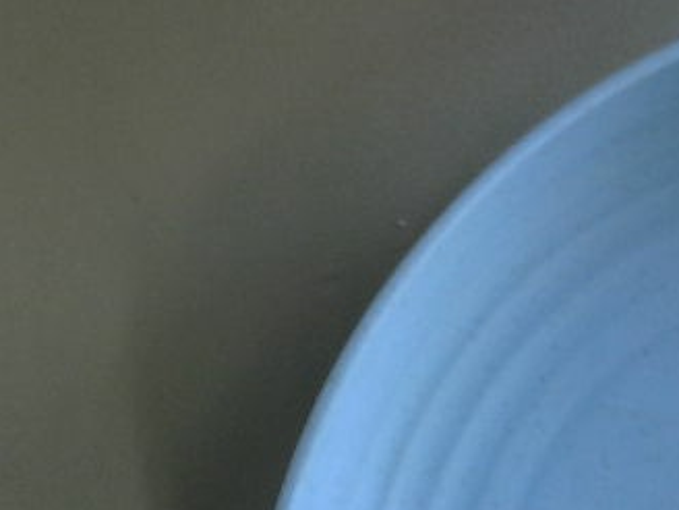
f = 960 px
i need the depth for the surface at column 249, row 197
I need it in centimeters. Answer: 17.0 cm
which is deeper the surface at column 299, row 496 or the surface at column 176, row 125 Answer: the surface at column 176, row 125
how far the surface at column 176, row 125 from the surface at column 90, row 245
I need it in centimeters. Answer: 2.6 cm
What's the depth to the surface at column 228, row 434, in centimeters? Answer: 16.8 cm
